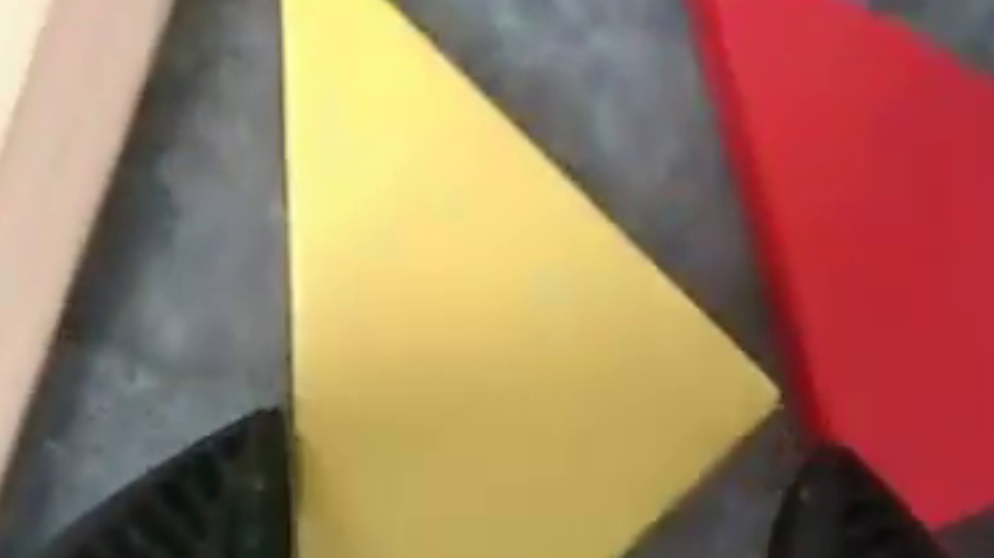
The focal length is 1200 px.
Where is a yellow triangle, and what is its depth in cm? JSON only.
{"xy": [469, 426], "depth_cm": 11.9}
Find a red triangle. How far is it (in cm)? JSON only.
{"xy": [942, 267], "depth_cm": 12.3}
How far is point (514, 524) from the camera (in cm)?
12.1
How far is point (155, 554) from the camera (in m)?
0.101
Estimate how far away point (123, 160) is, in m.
0.124
